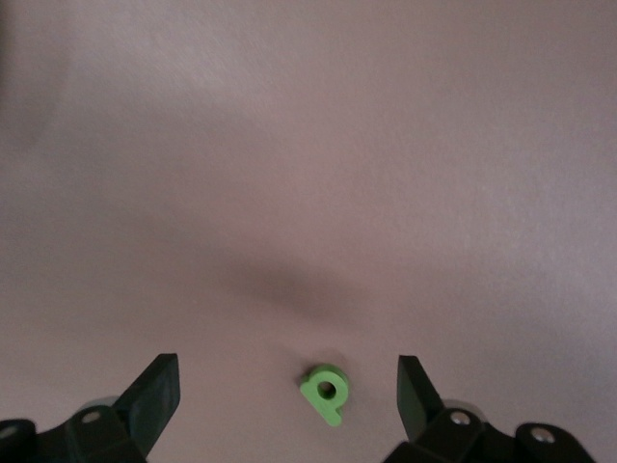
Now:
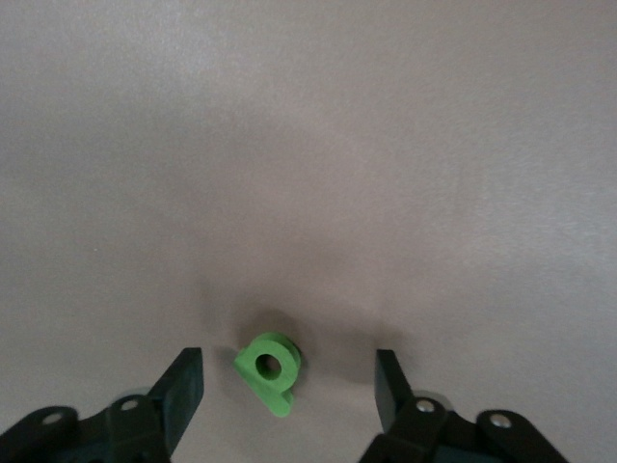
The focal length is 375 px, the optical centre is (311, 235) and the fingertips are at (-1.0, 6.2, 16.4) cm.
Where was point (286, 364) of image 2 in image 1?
[340, 388]
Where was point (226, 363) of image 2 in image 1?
[292, 387]
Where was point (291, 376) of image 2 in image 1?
[343, 397]
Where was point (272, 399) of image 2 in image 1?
[328, 414]
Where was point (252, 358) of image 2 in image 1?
[314, 384]
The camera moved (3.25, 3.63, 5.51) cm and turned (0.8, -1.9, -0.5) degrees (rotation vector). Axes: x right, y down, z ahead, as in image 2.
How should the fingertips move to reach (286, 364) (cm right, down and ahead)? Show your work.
In image 1: (340, 388)
Lens distortion: small
With the camera's turn undone = (340, 388) rotated by (-0.8, 1.9, 0.5) degrees = (351, 395)
Parallax in x = 351 - 286 = 65 px
Pixels from centre = 351 - 311 = 40 px
Depth = (focal length · move right - pixels from centre · move ahead) / parallax = (375 · 3.25 - 40 · 5.51) / 65 = (1218.75 - 220.4) / 65 = 998.35 / 65 = 15.4 cm
Right of the camera = (x - centre x) · depth / focal length = (286 - 311) · 15.4 / 375 = -1.0 cm
Down from the camera = (y - centre y) · depth / focal length = (364 - 235) · 15.4 / 375 = 5.3 cm
Offset = (right, down, depth) - fingertips = (-1.0, 5.3, 15.4) - (-1.0, 6.2, 16.4) = (0.0, -0.9, -1.0) cm
Between the fingers? maybe
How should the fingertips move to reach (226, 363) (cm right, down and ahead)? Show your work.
In image 1: (292, 387)
Lens distortion: small
With the camera's turn undone = (292, 387) rotated by (-0.8, 1.9, 0.5) degrees = (303, 393)
Parallax in x = 303 - 226 = 77 px
Pixels from centre = 303 - 311 = -8 px
Depth = (focal length · move right - pixels from centre · move ahead) / parallax = (375 · 3.25 - (-8) · 5.51) / 77 = (1218.75 - (-44.08)) / 77 = 1262.83 / 77 = 16.4 cm
Right of the camera = (x - centre x) · depth / focal length = (226 - 311) · 16.4 / 375 = -3.7 cm
Down from the camera = (y - centre y) · depth / focal length = (363 - 235) · 16.4 / 375 = 5.6 cm
Offset = (right, down, depth) - fingertips = (-3.7, 5.6, 16.4) - (-1.0, 6.2, 16.4) = (-2.7, -0.6, 0.0) cm
Between the fingers? maybe
